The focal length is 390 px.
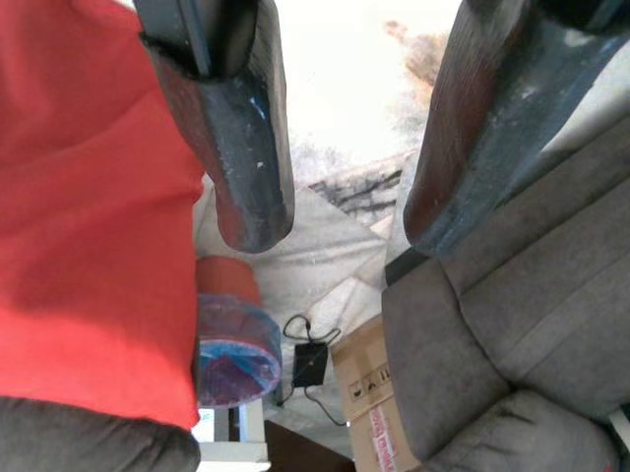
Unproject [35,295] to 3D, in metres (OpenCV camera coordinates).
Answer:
(-0.214, 0.042, 0.290)

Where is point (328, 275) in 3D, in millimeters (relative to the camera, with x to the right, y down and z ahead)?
(27, 94, 1021)

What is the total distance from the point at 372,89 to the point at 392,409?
780mm

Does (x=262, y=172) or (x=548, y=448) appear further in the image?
(x=548, y=448)

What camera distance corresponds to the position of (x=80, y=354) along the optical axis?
305 mm

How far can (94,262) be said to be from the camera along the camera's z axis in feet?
1.109

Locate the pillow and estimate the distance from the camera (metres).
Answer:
(88, 226), 0.348 metres

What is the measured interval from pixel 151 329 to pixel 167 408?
0.077m

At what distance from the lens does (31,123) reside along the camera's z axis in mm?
384

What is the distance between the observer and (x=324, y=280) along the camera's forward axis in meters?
1.034

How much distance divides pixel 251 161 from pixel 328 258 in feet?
3.016

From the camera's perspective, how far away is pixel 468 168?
6.5 centimetres

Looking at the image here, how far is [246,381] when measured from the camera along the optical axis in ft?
2.848

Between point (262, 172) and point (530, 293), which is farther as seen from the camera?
point (530, 293)

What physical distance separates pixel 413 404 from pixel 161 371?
1.909ft

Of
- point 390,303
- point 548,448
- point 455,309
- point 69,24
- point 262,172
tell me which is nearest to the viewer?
point 262,172

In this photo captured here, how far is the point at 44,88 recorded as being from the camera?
0.420m

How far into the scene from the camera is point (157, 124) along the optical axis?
48.8cm
